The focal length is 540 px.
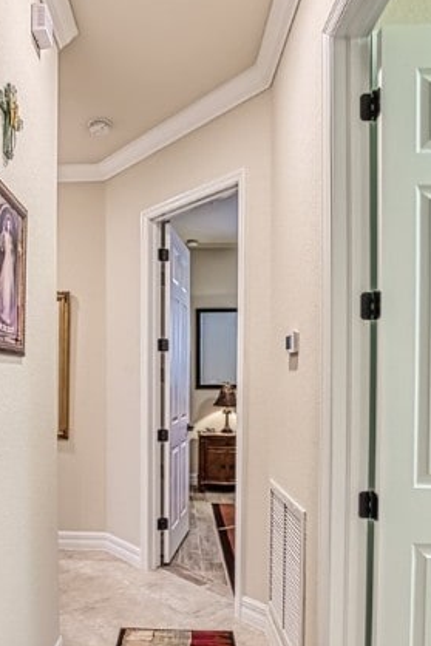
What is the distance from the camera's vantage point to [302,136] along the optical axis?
217 cm

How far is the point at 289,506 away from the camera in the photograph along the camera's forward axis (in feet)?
7.06

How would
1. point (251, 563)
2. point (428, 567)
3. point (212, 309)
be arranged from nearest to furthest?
point (428, 567) < point (251, 563) < point (212, 309)

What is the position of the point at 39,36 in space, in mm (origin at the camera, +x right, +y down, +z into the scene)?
(-637, -1009, 2026)

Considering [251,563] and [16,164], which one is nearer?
[16,164]

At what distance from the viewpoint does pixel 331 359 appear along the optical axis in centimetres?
167

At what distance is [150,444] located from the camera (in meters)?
3.45

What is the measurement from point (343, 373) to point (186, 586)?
7.02 ft

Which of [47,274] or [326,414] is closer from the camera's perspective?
[326,414]

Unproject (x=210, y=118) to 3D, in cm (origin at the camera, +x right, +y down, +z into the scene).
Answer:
(-4, -112, 321)

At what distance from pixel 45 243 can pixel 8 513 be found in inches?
42.0

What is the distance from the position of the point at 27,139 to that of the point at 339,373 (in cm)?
131

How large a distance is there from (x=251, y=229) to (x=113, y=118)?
115cm

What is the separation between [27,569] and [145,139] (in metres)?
2.72

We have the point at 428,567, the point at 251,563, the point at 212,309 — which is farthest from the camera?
the point at 212,309

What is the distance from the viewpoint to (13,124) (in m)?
1.69

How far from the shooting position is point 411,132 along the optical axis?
65.6 inches

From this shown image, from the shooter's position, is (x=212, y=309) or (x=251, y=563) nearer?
(x=251, y=563)

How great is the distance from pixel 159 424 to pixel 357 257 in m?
2.19

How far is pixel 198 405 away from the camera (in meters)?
6.21

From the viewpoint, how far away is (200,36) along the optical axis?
103 inches

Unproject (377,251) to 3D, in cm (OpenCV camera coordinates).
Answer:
(46, -20, 167)

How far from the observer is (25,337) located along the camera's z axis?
1.81 meters
